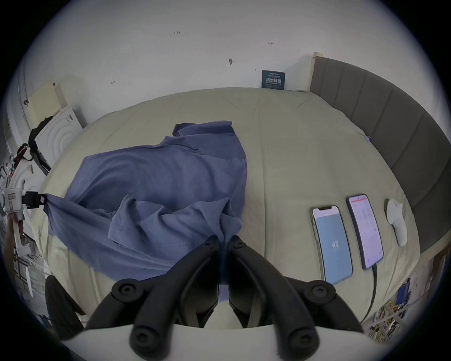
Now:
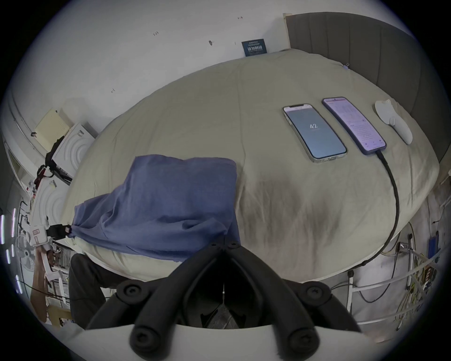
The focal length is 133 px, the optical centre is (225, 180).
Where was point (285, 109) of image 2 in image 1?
[314, 212]
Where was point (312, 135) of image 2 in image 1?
[331, 256]
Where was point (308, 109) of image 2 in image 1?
[335, 215]
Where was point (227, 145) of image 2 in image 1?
hidden
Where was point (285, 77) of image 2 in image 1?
[316, 150]
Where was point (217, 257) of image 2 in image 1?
on the gripper
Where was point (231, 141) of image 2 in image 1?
hidden
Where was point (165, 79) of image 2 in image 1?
[172, 87]
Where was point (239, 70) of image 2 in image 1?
[262, 113]
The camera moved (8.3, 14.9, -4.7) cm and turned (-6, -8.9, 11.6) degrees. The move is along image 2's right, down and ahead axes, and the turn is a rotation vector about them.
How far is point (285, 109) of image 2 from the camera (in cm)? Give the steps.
Match in image 1: (314, 212)
Lens distortion: too large to triangulate
Depth by eye: about 23.1 cm
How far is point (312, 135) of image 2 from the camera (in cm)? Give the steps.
Match in image 1: (331, 256)
Lens distortion: too large to triangulate
Depth by eye: about 18.4 cm
